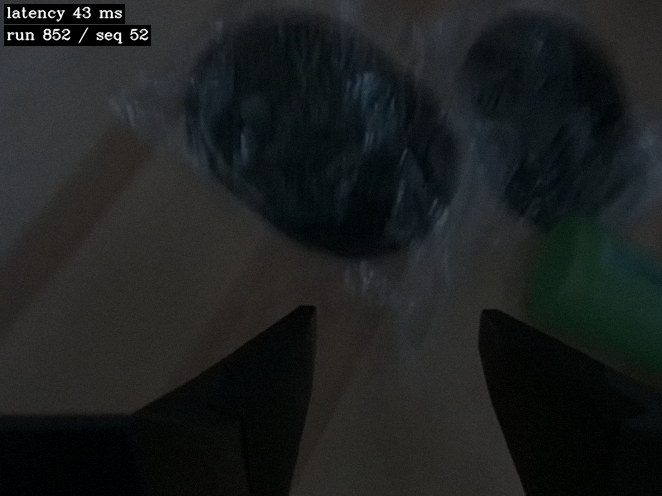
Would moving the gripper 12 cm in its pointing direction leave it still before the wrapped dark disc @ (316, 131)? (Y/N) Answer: N
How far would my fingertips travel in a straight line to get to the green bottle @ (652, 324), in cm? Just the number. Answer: 9.1
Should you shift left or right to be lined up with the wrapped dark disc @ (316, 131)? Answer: left
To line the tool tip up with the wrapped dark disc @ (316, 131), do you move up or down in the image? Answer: up
